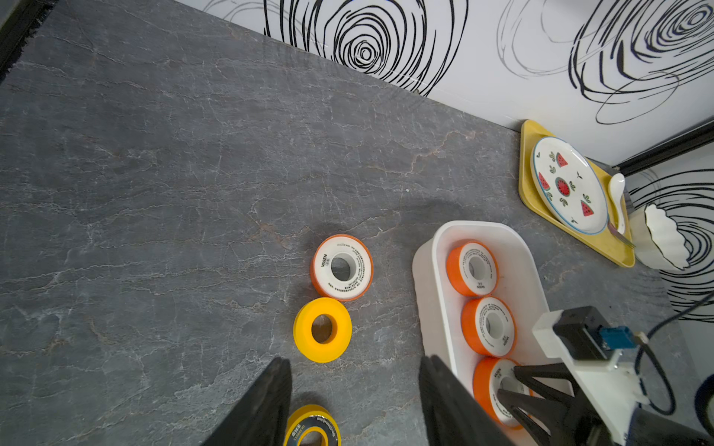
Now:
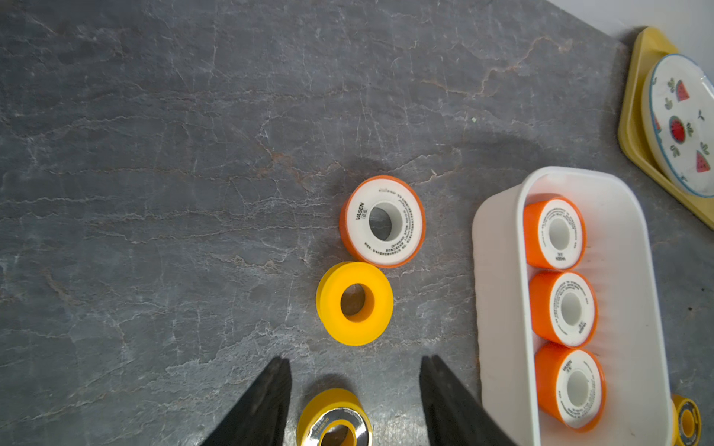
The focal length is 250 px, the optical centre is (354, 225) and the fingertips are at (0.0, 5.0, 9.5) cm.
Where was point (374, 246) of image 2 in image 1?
[336, 285]
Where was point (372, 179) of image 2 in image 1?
[332, 237]
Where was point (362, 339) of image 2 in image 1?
[329, 356]
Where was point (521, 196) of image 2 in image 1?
[434, 242]
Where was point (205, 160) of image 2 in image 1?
[210, 231]
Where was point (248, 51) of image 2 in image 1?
[243, 157]
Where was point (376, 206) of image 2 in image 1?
[337, 256]
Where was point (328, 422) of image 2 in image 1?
[304, 429]
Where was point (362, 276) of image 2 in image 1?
[327, 308]
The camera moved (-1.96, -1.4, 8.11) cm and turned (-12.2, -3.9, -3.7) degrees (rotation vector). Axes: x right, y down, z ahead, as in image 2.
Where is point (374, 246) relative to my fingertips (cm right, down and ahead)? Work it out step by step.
In image 1: (336, 285)
Lens distortion: small
Corrected for the turn = (336, 285) rotated by (12.2, 3.9, 3.7) degrees = (351, 230)
Parallax in x = 351 − 374 = -23 px
Pixels from centre = 351 − 354 = -3 px
Depth = (focal length × move right − pixels from centre × move ahead) / parallax = (250 × (-1.96) − (-3) × 8.11) / (-23) = (-490 − (-24.33)) / (-23) = -465.67 / (-23) = 20.2 cm
Right of the camera = (x − centre x) × depth / focal length = (374 − 354) × 20.2 / 250 = 1.6 cm
Down from the camera = (y − centre y) × depth / focal length = (246 − 225) × 20.2 / 250 = 1.7 cm
Offset = (right, down, depth) − fingertips = (1.6, 1.7, 20.2) − (0.0, 5.0, 9.5) = (1.6, -3.3, 10.7) cm
Between the fingers? no
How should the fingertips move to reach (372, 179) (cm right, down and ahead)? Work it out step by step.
In image 1: (332, 237)
Lens distortion: small
Corrected for the turn = (332, 237) rotated by (12.2, 3.9, 3.7) degrees = (350, 183)
Parallax in x = 350 − 372 = -22 px
Pixels from centre = 350 − 354 = -4 px
Depth = (focal length × move right − pixels from centre × move ahead) / parallax = (250 × (-1.96) − (-4) × 8.11) / (-22) = (-490 − (-32.44)) / (-22) = -457.56 / (-22) = 20.8 cm
Right of the camera ≈ 1.5 cm
Down from the camera ≈ -3.6 cm
Offset = (right, down, depth) − fingertips = (1.5, -3.6, 20.8) − (0.0, 5.0, 9.5) = (1.5, -8.6, 11.3) cm
Between the fingers? no
